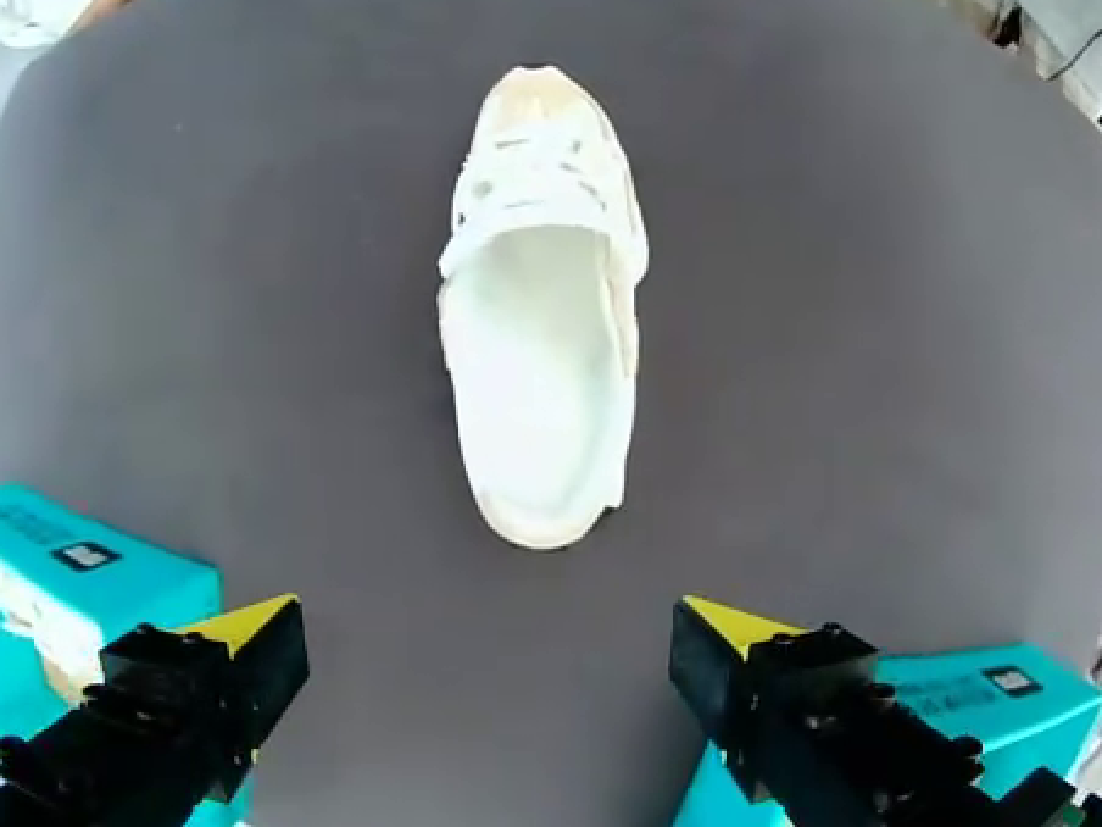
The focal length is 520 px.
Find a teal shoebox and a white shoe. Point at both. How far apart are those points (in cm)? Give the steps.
Teal shoebox: pixel (103, 581), depth ≈ 29.0 cm
White shoe: pixel (571, 435), depth ≈ 24.4 cm
Difference in the image plane ≈ 34.8 cm
Depth difference = 29.0 - 24.4 = 4.6 cm
Total distance = √(difference in the image plane² + depth difference²) = √(34.8² + 4.6²) = 35.1 cm
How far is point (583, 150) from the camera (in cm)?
23.4
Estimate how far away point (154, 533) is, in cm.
38.5
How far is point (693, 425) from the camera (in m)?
0.32
